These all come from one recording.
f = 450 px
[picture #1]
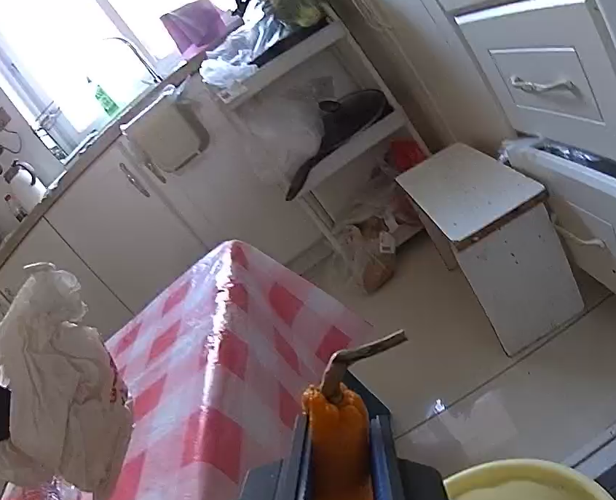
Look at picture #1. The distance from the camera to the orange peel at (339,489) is 10.1 centimetres.
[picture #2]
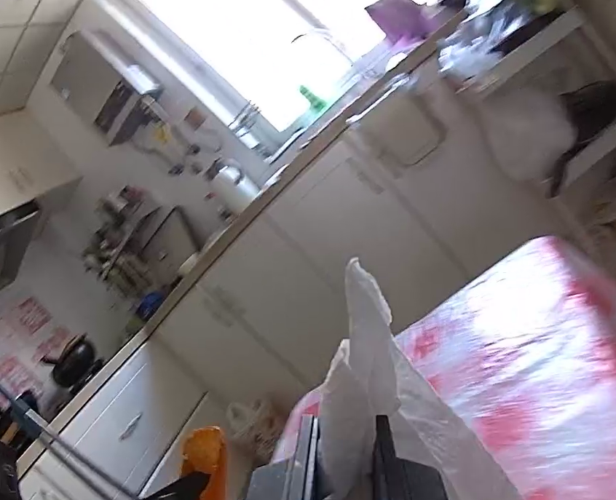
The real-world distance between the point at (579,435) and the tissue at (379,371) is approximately 23.7 centimetres.
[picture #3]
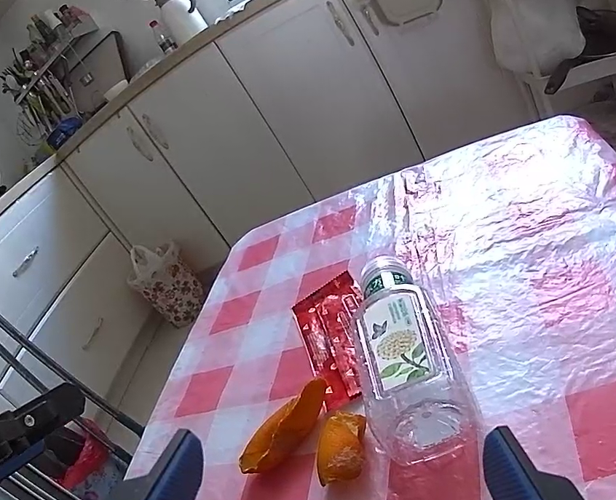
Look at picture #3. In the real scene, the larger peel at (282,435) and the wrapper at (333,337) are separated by 10.8 centimetres, point to point.
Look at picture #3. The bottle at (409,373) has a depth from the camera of 22.1 centimetres.
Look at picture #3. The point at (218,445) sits 33.7 centimetres from the camera.
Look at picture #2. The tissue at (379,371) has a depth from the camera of 11.3 centimetres.
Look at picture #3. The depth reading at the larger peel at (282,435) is 28.6 centimetres.
